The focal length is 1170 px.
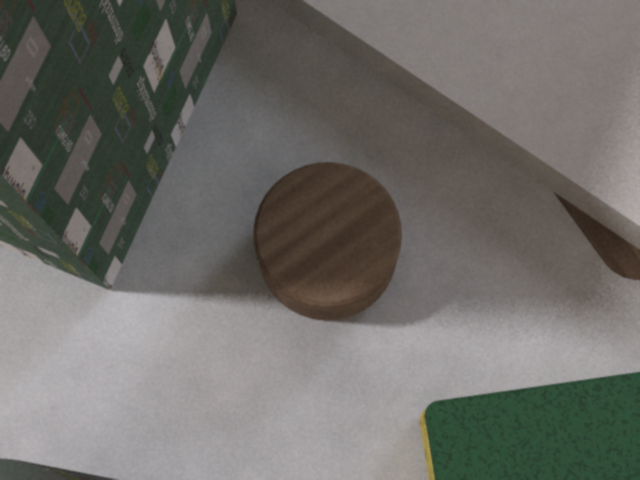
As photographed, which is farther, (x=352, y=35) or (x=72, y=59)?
(x=352, y=35)

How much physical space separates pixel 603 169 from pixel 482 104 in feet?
0.126

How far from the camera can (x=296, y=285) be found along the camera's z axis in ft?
1.022

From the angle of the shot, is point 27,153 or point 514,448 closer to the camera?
point 27,153

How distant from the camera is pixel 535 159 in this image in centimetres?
33.0

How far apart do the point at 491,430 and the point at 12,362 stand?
13.6 centimetres

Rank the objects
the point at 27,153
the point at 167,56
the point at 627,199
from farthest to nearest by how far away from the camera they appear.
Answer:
the point at 627,199 → the point at 167,56 → the point at 27,153

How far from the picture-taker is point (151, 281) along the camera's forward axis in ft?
1.107

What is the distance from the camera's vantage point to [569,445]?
30.2cm

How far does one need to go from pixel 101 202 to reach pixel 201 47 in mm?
62

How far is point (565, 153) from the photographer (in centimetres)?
32.8

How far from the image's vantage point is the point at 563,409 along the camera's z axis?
0.997 ft

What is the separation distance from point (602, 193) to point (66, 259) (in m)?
0.148

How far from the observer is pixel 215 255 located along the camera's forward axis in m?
0.339

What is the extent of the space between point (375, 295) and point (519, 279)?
45 millimetres

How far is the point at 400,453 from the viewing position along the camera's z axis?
12.82 inches

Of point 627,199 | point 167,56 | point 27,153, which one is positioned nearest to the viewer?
point 27,153

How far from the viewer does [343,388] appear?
0.330 m

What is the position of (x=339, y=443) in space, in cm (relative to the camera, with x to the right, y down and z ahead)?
(0.5, 5.7, 32.6)

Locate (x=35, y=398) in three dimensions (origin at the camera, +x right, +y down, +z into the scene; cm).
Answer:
(-8.0, 4.5, 33.0)

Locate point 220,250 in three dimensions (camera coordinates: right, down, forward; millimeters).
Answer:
(-29, 3, 339)

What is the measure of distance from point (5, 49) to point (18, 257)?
14.5 centimetres
